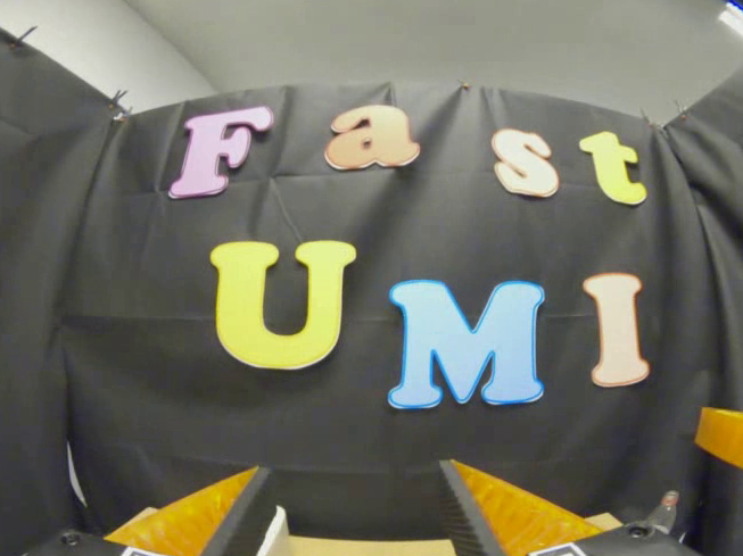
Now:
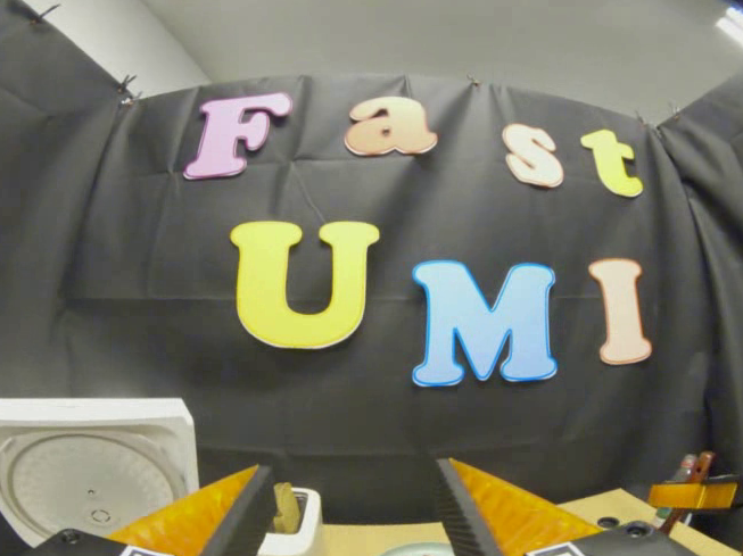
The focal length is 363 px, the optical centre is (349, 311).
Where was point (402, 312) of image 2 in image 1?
[380, 332]
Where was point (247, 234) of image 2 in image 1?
[226, 255]
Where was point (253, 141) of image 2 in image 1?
[234, 158]
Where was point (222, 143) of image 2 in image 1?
[204, 161]
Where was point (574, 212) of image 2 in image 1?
[568, 223]
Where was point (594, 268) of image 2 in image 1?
[589, 284]
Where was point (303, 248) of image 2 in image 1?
[279, 269]
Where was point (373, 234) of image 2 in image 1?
[350, 254]
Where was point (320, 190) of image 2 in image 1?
[299, 207]
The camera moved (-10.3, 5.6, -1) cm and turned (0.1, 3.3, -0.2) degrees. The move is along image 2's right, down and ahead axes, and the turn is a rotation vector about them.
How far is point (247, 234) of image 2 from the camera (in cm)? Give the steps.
Same point in image 1: (226, 255)
Lens distortion: too large to triangulate
Depth by eye ~ 88.3 cm
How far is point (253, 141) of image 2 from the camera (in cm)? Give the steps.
Same point in image 1: (234, 158)
Lens distortion: too large to triangulate
Depth by eye ~ 93.4 cm
